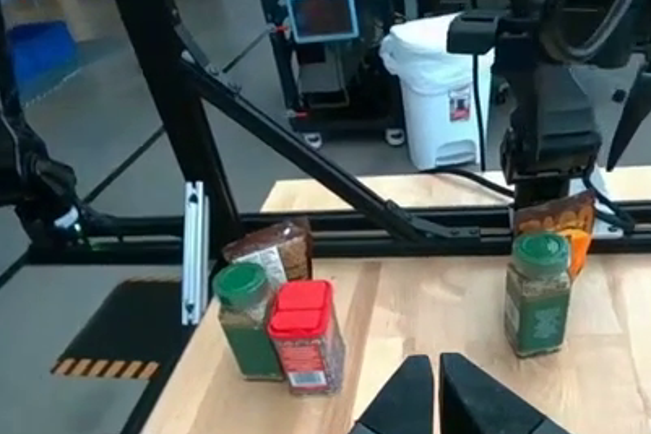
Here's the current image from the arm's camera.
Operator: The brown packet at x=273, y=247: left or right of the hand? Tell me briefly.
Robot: Left for the brown packet at x=273, y=247.
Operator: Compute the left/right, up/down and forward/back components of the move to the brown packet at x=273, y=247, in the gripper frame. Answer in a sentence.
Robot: Move 10.4 centimetres left, 7.5 centimetres down and 34.5 centimetres forward.
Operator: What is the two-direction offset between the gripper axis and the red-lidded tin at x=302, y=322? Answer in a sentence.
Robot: Shift 7.2 centimetres left and 11.9 centimetres down.
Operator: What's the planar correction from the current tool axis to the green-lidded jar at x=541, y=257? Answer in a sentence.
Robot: You'd move 11.3 centimetres right and 6.6 centimetres down.
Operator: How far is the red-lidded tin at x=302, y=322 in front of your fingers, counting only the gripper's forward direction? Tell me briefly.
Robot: Approximately 28.5 centimetres.
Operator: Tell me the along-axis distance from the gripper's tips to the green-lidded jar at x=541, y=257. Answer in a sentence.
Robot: It's 29.0 centimetres.
